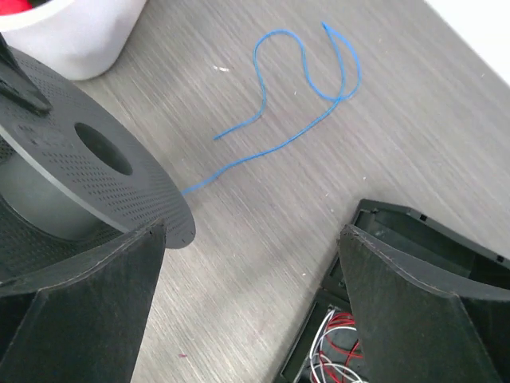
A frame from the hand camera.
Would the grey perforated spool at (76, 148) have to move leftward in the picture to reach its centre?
No.
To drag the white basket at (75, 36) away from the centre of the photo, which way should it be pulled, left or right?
Left.
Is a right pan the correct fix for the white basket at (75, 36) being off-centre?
No.
